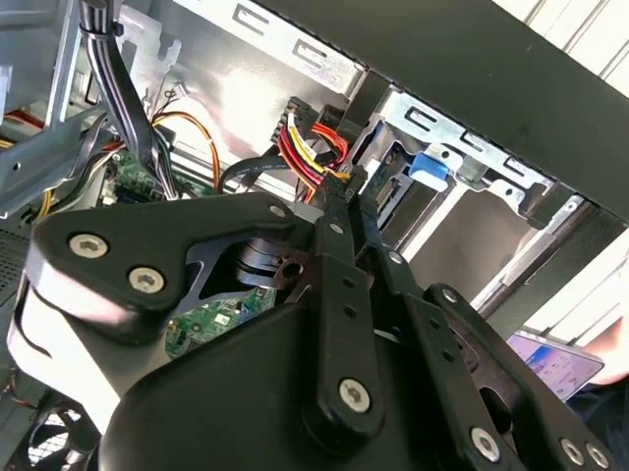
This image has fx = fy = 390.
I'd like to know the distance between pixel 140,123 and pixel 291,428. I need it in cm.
17.5cm
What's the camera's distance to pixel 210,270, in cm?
9.7cm
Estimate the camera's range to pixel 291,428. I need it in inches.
2.4in
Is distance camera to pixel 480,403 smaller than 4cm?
No
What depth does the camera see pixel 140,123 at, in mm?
191mm
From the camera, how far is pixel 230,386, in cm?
6.3cm
